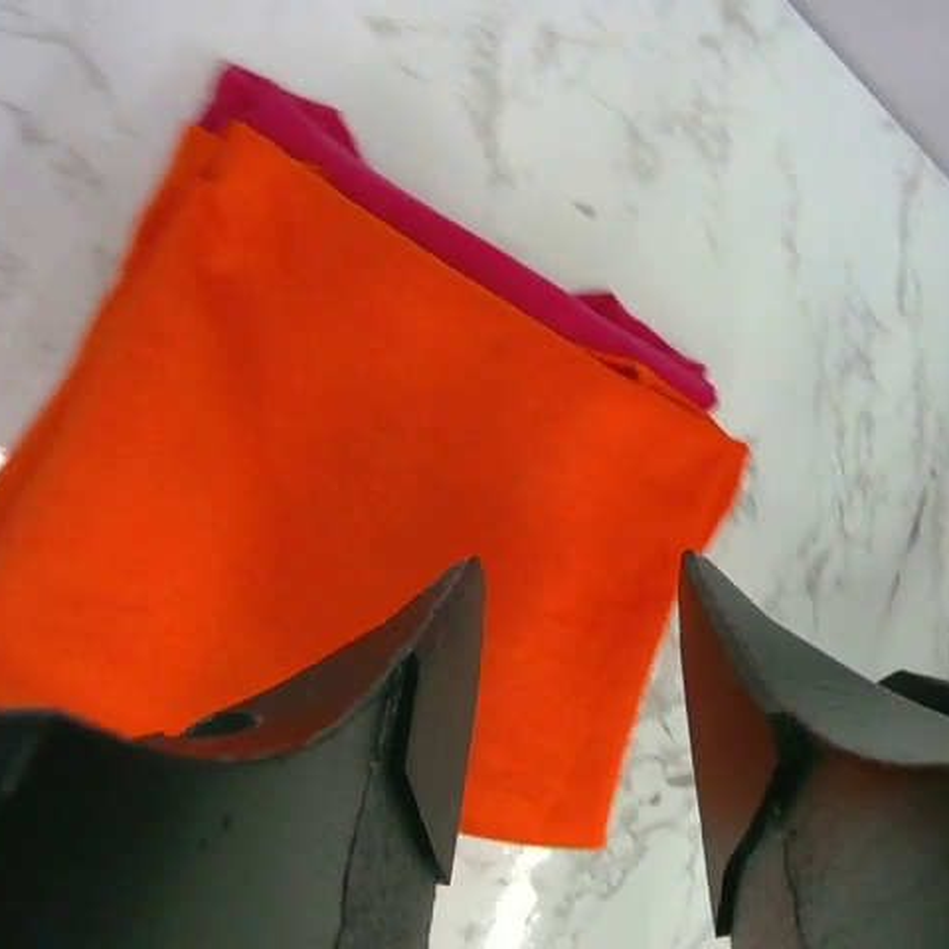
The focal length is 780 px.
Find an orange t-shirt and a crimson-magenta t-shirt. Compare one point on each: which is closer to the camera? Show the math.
Orange t-shirt: pixel (319, 457), depth ≈ 25.6 cm
Crimson-magenta t-shirt: pixel (437, 240), depth ≈ 28.4 cm
Comparison: 25.6 < 28.4
Answer: orange t-shirt
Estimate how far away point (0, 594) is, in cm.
20.7
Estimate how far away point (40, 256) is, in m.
0.252
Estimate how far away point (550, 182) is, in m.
0.347
